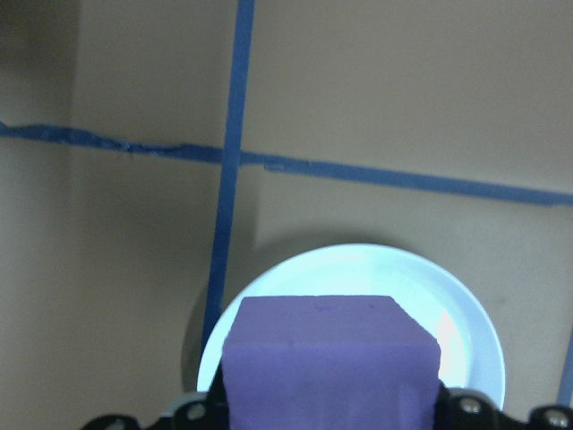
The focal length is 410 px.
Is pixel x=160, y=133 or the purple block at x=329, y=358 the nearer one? The purple block at x=329, y=358
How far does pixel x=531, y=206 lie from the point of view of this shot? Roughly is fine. 27 cm
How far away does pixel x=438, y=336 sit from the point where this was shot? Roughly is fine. 27 cm
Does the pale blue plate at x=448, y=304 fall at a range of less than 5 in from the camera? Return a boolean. False
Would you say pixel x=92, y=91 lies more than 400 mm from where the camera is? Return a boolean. False
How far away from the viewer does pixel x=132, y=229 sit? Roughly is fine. 26 cm
